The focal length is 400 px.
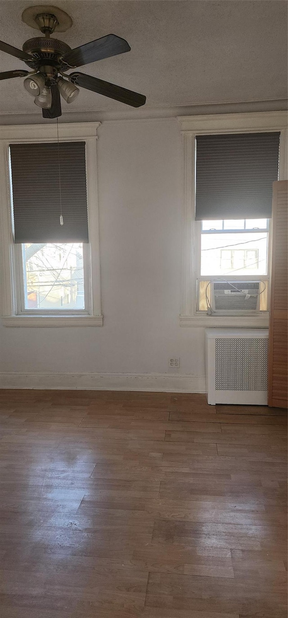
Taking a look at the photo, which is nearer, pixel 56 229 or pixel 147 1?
pixel 147 1

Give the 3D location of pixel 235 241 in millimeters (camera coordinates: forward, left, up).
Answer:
(3977, -914, 679)

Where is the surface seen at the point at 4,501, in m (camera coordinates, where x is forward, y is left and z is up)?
(2.37, 0.84, -1.15)

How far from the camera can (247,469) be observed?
8.79ft

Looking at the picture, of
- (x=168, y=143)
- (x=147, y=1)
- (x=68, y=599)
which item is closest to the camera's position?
(x=68, y=599)

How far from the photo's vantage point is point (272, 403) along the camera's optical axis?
3672mm

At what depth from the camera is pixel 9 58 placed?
2.89m

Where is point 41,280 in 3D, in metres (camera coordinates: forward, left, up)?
(4.29, 1.11, 0.30)

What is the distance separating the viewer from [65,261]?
4.22 metres

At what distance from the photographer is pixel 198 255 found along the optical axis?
13.2ft

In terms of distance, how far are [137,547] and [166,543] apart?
151 mm

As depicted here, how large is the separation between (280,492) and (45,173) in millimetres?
3511

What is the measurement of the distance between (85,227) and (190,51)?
187 cm

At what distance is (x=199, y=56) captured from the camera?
286 cm

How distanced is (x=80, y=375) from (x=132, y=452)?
4.96 ft

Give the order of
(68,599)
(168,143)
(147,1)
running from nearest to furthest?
(68,599) < (147,1) < (168,143)

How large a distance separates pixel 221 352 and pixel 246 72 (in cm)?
234

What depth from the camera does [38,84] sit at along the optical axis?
2.23m

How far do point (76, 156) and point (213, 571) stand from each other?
3.66 m

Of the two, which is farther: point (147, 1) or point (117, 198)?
point (117, 198)

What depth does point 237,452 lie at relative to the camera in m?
2.92

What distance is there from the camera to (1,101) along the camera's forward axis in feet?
12.0
